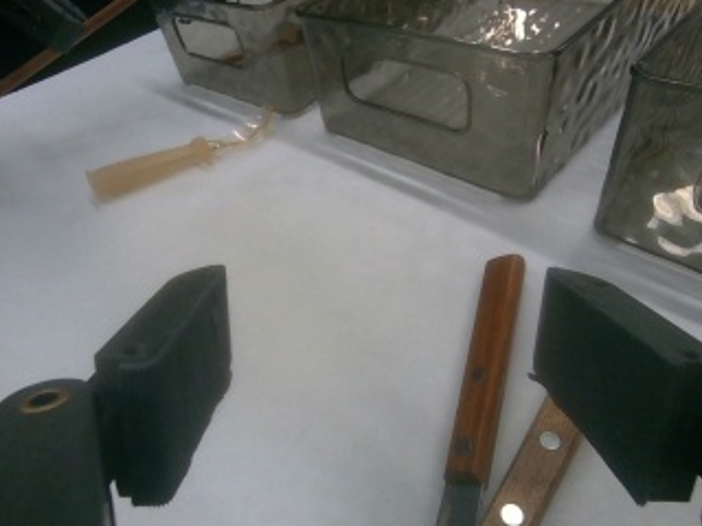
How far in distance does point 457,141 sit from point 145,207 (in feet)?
0.620

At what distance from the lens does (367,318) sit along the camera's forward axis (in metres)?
0.208

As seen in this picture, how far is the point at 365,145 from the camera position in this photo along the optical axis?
0.987 ft

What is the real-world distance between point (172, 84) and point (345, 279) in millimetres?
294

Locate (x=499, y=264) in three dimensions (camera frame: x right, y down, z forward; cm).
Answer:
(6.2, 0.0, 20.3)

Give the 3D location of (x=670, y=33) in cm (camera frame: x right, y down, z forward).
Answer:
(11.9, -8.5, 17.9)

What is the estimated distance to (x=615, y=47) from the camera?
0.769 feet

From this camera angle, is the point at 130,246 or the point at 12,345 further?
the point at 130,246

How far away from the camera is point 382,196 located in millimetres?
266

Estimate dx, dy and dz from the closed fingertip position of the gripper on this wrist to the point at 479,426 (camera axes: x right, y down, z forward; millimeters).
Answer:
(35, 46, 42)

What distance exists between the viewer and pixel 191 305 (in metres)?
0.078

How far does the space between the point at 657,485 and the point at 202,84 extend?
405 millimetres

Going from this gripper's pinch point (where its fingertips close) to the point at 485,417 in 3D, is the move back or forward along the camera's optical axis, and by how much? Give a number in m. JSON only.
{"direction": "forward", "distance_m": 0.045}

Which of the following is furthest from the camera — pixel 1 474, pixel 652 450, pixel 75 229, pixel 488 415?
pixel 75 229

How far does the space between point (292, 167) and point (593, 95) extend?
0.170 metres

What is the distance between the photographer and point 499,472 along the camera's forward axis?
156mm

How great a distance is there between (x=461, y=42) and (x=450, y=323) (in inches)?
4.76

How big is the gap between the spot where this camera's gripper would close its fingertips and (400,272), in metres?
0.113

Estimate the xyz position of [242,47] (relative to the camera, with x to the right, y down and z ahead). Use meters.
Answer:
(-0.074, -0.147, 0.321)

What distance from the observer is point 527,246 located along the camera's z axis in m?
0.223

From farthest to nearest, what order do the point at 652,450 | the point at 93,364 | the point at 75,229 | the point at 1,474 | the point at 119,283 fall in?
1. the point at 75,229
2. the point at 119,283
3. the point at 93,364
4. the point at 652,450
5. the point at 1,474

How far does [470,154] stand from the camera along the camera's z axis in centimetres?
24.3

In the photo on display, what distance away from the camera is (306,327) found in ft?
0.688

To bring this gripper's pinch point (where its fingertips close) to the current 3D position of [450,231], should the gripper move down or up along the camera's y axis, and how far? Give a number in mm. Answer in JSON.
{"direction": "up", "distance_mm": 22}

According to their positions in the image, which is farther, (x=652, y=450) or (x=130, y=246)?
(x=130, y=246)

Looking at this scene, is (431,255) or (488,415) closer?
(488,415)

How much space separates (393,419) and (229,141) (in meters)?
0.236
